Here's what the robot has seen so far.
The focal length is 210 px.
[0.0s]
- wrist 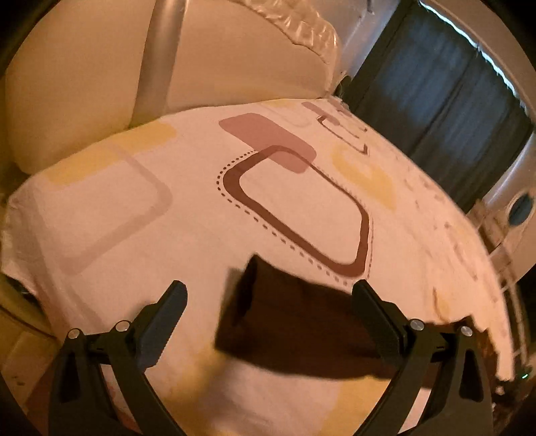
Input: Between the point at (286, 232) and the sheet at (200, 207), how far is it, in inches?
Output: 4.1
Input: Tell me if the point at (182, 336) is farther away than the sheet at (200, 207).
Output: Nope
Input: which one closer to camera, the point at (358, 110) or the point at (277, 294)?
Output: point at (277, 294)
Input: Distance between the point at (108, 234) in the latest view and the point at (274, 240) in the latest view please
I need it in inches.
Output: 6.9
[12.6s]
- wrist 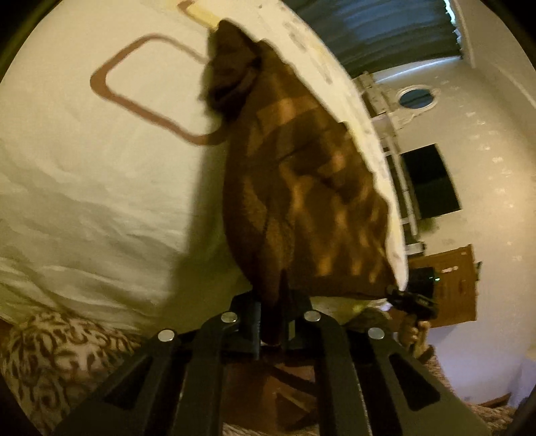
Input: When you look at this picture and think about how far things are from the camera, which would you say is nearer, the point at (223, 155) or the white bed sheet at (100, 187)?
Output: white bed sheet at (100, 187)
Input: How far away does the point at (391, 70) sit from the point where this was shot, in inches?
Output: 85.2
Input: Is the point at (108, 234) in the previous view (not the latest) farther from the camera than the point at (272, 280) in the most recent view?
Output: Yep
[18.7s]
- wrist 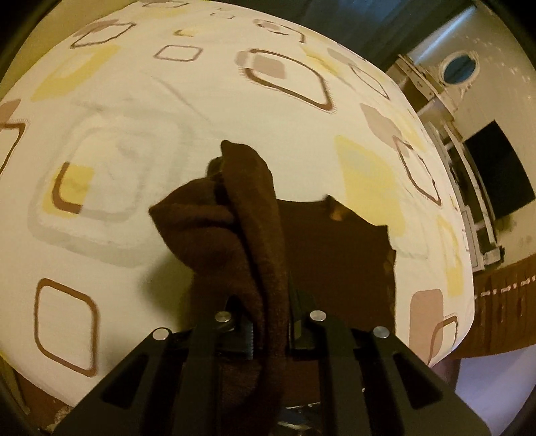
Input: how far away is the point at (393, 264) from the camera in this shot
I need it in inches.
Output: 11.8
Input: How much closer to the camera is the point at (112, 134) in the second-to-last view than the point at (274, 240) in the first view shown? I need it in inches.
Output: 6.3
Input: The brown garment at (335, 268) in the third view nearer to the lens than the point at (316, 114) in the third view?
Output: Yep
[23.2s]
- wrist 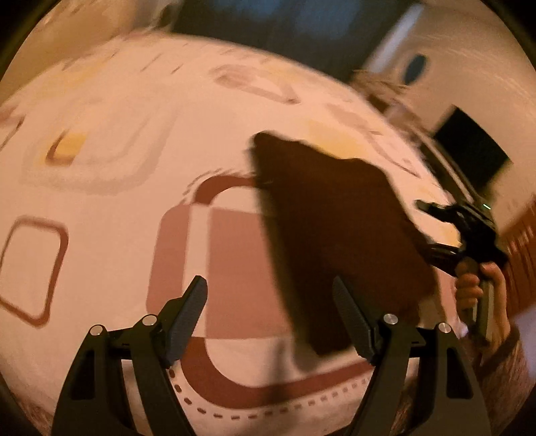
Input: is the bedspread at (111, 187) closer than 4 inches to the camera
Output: Nope
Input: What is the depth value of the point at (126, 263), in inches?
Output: 4.9
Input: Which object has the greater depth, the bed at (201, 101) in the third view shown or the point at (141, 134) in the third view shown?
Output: bed at (201, 101) in the third view shown
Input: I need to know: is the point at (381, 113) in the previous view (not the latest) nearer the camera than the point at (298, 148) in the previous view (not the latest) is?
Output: Nope
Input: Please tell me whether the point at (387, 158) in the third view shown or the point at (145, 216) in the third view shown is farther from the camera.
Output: point at (387, 158) in the third view shown
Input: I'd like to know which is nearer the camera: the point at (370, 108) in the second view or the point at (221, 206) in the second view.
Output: point at (221, 206) in the second view
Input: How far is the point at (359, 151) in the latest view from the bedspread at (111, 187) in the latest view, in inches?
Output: 19.1
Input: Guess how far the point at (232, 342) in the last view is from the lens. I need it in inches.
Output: 4.9
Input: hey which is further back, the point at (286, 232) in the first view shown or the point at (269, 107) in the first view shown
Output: point at (269, 107) in the first view shown
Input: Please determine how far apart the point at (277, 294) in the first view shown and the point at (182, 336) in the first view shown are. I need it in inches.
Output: 3.5
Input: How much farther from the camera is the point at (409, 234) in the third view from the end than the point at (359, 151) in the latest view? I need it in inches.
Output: 48.3
